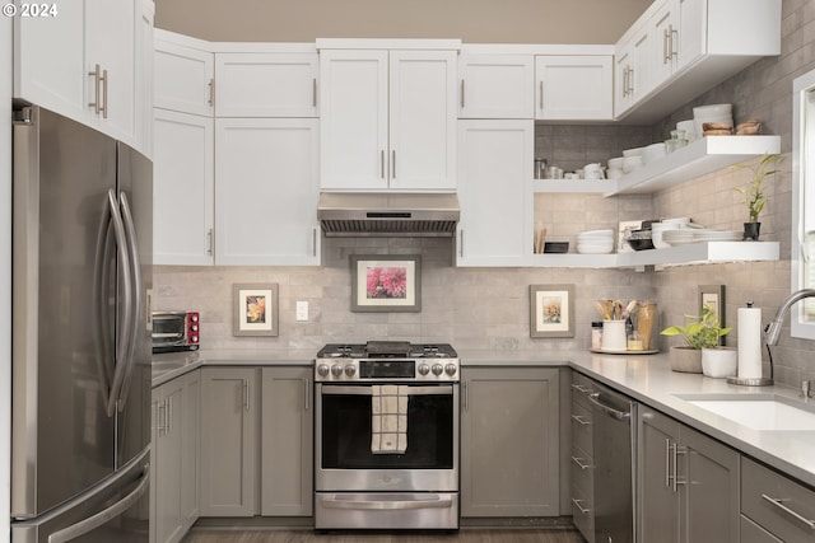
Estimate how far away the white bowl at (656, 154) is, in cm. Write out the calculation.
Edge pixels: (642, 157), (666, 146)
Actual size: about 14.3 cm
Size in pixels = sqrt((666 - 642)^2 + (157 - 146)^2) = 26 px
Focal length: about 700 px
Distance = focal length * actual size / size in pixels = 700 * 14.3 / 26 = 385.0 cm
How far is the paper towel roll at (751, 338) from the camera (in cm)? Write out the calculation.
Edge pixels: (749, 306), (750, 379)
Actual size: about 29.6 cm
Size in pixels = sqrt((750 - 749)^2 + (379 - 306)^2) = 73 px
Distance = focal length * actual size / size in pixels = 700 * 29.6 / 73 = 283.8 cm
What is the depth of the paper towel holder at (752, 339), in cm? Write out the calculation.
Edge pixels: (750, 302), (750, 386)
Actual size: about 34.0 cm
Size in pixels = 386 - 302 = 84 px
Distance = focal length * actual size / size in pixels = 700 * 34.0 / 84 = 283.3 cm
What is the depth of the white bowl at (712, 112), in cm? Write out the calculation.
Edge pixels: (692, 111), (732, 111)
Actual size: about 18.3 cm
Size in pixels = 732 - 692 = 40 px
Distance = focal length * actual size / size in pixels = 700 * 18.3 / 40 = 320.2 cm
